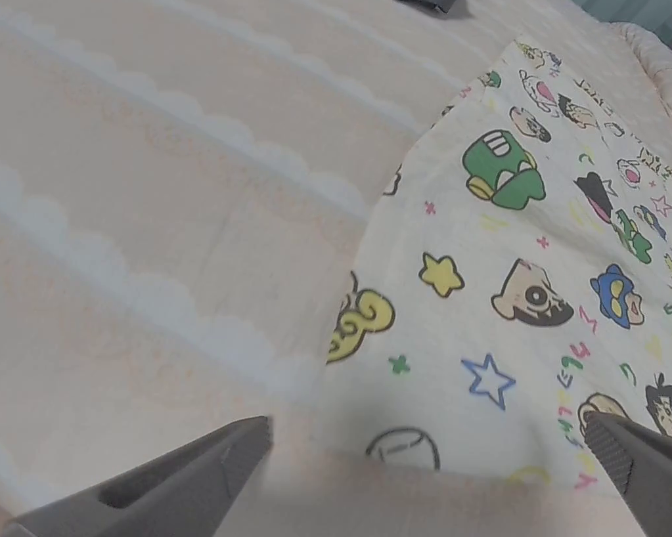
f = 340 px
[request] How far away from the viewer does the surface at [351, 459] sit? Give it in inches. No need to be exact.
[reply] about 4 inches
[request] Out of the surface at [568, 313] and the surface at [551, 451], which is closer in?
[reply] the surface at [551, 451]
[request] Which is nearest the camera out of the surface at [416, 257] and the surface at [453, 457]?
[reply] the surface at [453, 457]
